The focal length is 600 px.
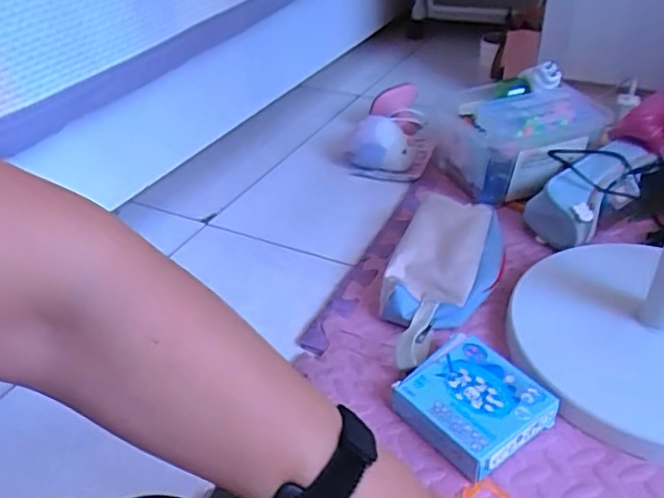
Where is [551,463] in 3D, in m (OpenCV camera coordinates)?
(0.187, 0.183, 0.514)

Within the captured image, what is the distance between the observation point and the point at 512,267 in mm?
731

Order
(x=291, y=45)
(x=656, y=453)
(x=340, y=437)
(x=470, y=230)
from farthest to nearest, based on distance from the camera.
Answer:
(x=291, y=45) → (x=470, y=230) → (x=656, y=453) → (x=340, y=437)

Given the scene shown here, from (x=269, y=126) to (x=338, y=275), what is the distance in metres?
0.504

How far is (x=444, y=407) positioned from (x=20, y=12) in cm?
55.3

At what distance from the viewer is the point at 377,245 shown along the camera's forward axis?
0.787m

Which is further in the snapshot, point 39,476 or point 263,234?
point 263,234

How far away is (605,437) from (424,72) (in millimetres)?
999

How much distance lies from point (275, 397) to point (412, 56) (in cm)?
127.8

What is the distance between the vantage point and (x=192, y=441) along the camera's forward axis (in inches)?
10.90

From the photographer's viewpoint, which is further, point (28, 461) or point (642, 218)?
point (642, 218)

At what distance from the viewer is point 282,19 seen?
3.649 ft

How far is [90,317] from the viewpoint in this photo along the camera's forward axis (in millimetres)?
249

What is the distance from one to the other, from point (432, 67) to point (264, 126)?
0.446m

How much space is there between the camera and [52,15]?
61.8cm

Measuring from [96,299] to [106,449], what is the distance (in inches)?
14.54

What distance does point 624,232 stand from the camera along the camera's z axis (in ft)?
2.517

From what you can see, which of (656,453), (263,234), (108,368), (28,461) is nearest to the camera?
(108,368)

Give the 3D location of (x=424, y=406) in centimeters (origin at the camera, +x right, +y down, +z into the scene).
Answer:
(8.1, 13.9, 53.1)

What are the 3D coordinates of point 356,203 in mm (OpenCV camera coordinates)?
(37, -69, 920)

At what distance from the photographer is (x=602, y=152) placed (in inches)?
31.16

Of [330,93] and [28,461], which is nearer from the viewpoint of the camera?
[28,461]

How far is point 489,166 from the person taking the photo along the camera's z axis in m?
0.827
